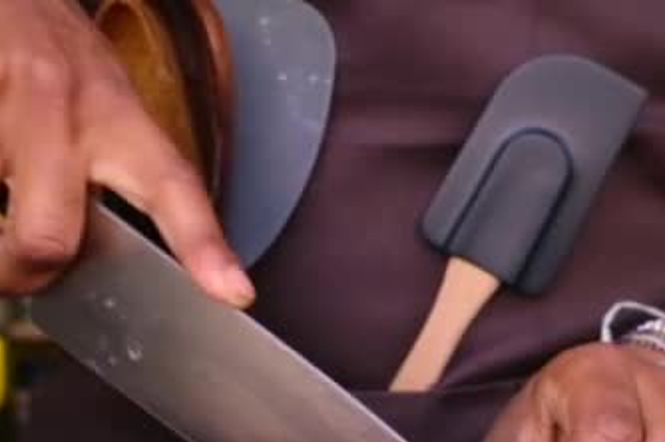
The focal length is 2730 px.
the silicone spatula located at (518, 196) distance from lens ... 108.0 cm
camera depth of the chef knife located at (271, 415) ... 94.9 cm
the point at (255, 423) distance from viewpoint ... 95.9 cm
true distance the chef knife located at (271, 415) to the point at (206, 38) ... 16.4 cm
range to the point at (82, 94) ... 92.2 cm
